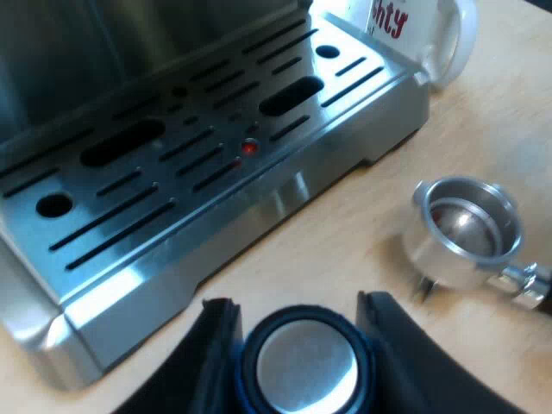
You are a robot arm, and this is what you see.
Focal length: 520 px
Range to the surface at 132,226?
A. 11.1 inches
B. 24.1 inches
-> A
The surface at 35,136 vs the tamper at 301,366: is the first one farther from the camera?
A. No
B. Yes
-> B
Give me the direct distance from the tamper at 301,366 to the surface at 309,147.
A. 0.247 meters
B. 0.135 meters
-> A
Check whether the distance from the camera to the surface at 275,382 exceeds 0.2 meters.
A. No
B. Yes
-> A
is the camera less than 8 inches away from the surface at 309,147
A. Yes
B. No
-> B
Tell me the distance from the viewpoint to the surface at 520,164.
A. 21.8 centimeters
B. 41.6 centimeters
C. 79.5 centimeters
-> B
